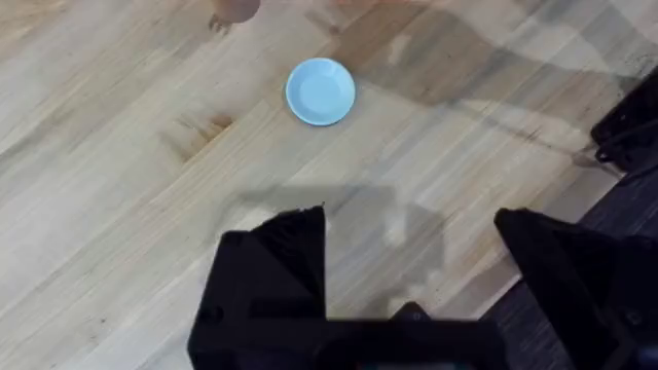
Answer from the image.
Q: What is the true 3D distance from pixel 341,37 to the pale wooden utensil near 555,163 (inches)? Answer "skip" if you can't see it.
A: skip
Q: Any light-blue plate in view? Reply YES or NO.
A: YES
